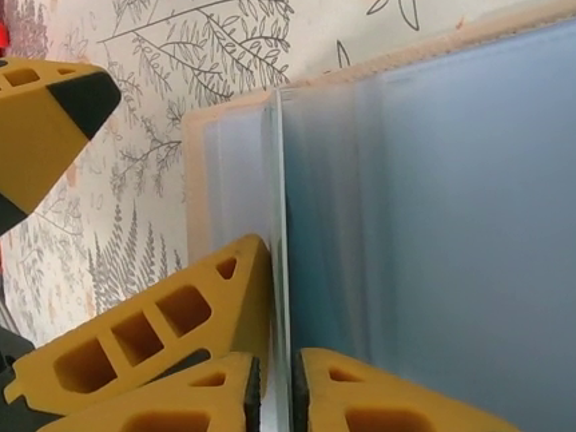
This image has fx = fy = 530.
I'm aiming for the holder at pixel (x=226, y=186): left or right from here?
Left

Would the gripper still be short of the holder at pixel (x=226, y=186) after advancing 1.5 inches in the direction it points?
Yes

